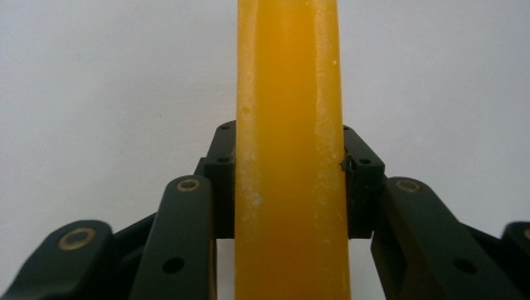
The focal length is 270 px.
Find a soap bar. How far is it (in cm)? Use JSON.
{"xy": [291, 218], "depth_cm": 7.7}
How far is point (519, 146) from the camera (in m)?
0.16
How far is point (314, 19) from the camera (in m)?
0.09
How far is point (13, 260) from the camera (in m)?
0.13
